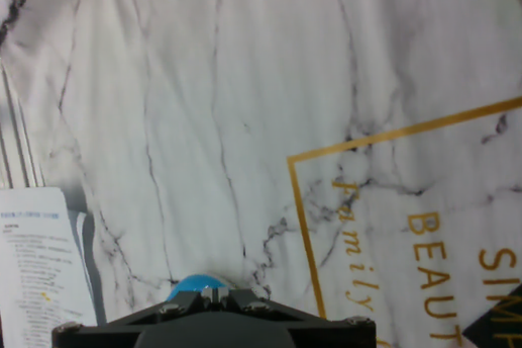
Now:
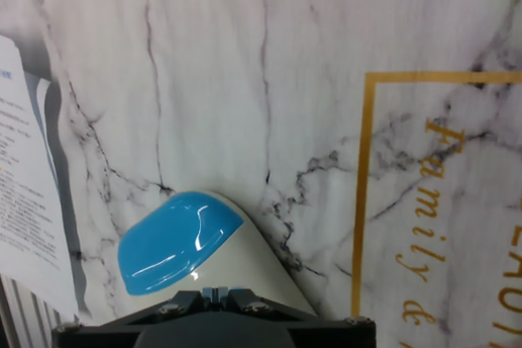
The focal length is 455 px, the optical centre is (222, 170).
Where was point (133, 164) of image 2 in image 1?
[149, 267]
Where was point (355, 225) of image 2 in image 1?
[311, 274]
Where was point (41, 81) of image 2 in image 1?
[80, 214]
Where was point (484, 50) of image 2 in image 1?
[348, 126]
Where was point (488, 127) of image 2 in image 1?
[369, 176]
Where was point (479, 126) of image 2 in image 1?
[363, 177]
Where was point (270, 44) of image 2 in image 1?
[225, 152]
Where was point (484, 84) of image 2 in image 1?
[356, 148]
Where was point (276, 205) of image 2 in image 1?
[254, 274]
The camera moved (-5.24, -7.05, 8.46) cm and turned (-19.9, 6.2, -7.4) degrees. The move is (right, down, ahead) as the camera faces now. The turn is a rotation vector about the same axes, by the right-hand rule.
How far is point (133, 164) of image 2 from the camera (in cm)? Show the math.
Match in image 1: (149, 267)
Lens distortion: small
Corrected for the turn = (149, 267) rotated by (19.9, -6.2, 7.4) degrees = (96, 94)
Parallax in y = 94 - 164 = -70 px
Pixels from centre = 94 - 170 = -76 px
Depth = (focal length * move down - pixels from centre * move ahead) / parallax = (455 * (-7.05) - (-76) * 8.46) / (-70) = (-3207.75 - (-642.96)) / (-70) = -2564.79 / (-70) = 36.6 cm
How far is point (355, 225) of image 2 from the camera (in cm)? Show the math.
Match in image 1: (311, 274)
Lens distortion: small
Corrected for the turn = (311, 274) rotated by (19.9, -6.2, 7.4) degrees = (256, 121)
Parallax in y = 121 - 225 = -104 px
Pixels from centre = 121 - 170 = -49 px
Depth = (focal length * move down - pixels from centre * move ahead) / parallax = (455 * (-7.05) - (-49) * 8.46) / (-104) = (-3207.75 - (-414.54)) / (-104) = -2793.21 / (-104) = 26.9 cm
